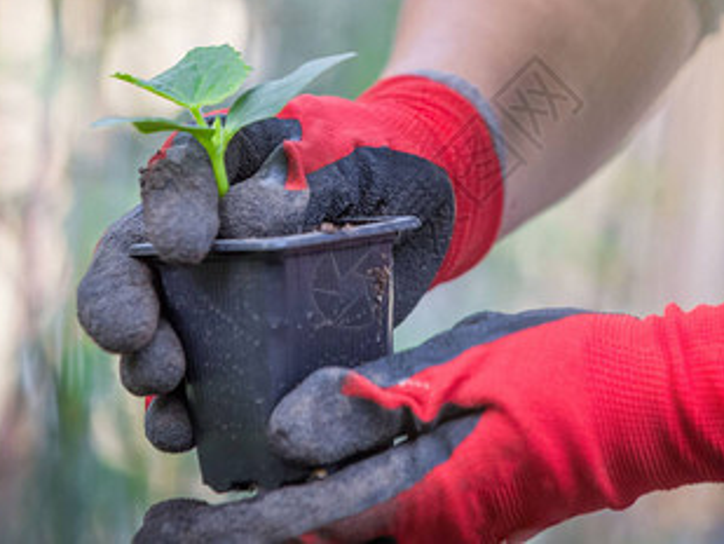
> What's the camera's distance to the plant pot rim located at (303, 238) (cm)? Answer in JSON.
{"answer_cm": 39.3}
> More than 20 cm wide: is that true of the black plastic plant pot located at (272, 331)? Answer in JSON.
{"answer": false}
> How long is the plant pot rim located at (303, 238), as best you can tell (cm)? Answer in JSON.
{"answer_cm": 9.3}
